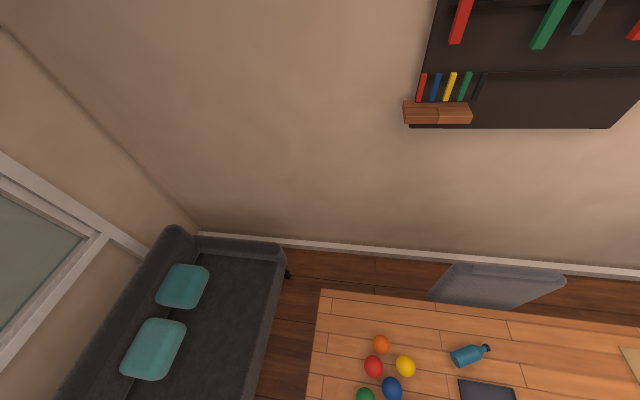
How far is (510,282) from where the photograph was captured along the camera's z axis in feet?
3.31

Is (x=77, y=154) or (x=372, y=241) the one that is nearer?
(x=77, y=154)

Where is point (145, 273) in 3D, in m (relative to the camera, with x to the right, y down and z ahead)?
(-1.135, 0.478, 1.462)

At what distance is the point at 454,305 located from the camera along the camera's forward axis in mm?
1223

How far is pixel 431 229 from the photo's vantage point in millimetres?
1904

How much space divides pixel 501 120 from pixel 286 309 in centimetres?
202.8

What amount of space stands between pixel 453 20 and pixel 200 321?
213.4cm

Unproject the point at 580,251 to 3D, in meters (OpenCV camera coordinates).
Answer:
(2.124, 0.420, 1.833)

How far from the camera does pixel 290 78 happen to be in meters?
1.09

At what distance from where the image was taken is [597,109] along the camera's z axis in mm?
941

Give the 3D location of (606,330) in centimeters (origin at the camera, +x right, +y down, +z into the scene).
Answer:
(139.0, 63.3, 109.1)

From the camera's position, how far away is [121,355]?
51.20 inches

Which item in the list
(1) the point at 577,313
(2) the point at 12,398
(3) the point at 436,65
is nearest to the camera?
(3) the point at 436,65

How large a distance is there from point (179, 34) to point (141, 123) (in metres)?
0.73

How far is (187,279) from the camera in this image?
154.4 centimetres

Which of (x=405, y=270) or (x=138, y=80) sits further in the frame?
(x=405, y=270)

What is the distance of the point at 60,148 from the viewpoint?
52.87 inches

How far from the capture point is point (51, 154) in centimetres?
130.5

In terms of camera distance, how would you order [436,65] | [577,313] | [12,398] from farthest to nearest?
[577,313] > [12,398] > [436,65]

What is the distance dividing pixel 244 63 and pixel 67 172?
132.3 centimetres

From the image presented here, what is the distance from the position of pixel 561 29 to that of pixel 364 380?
1.59 metres

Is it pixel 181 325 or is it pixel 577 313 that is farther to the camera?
pixel 577 313

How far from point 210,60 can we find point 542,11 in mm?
1303
